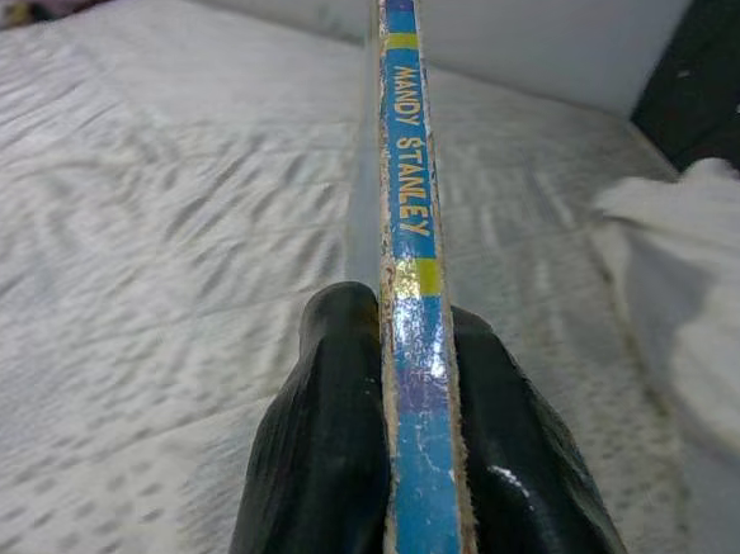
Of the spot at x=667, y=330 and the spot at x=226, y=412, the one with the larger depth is the spot at x=667, y=330.
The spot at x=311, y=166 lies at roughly 73cm from the camera.
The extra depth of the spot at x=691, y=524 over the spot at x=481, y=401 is 31cm.
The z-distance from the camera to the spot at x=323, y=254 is 56cm.
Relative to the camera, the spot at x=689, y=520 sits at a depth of 38cm.
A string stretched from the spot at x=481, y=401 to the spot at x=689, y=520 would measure 42cm.
